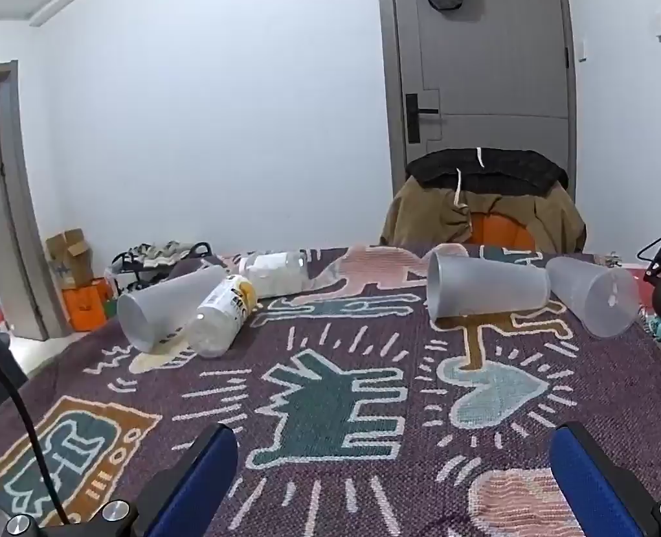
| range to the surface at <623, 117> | 106 centimetres. |
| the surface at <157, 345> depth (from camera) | 53 centimetres. |
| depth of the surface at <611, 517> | 6 centimetres. |
